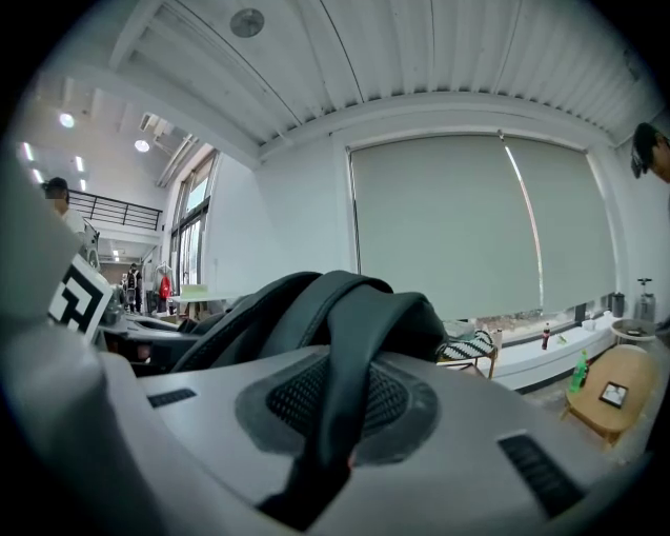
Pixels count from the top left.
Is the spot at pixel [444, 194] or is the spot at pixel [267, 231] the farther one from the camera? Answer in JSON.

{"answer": "spot at pixel [267, 231]"}

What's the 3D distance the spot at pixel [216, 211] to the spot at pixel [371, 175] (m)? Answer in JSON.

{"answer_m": 2.39}

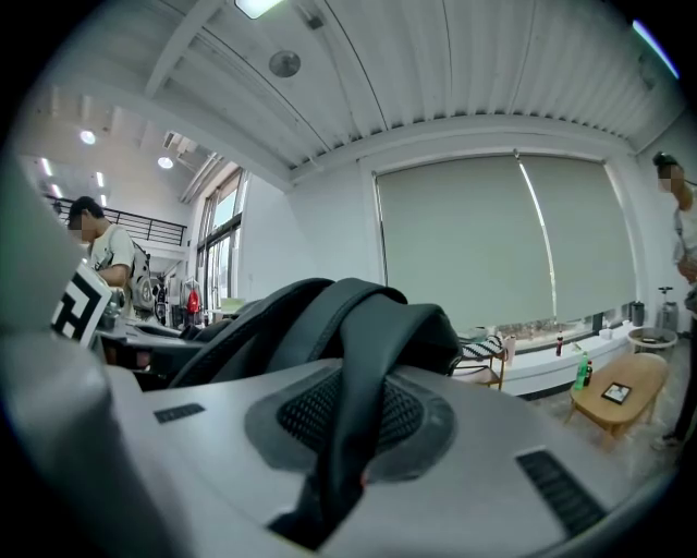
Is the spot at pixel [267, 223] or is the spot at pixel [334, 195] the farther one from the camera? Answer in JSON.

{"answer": "spot at pixel [267, 223]"}

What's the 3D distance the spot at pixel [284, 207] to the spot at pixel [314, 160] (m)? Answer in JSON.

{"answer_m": 0.76}

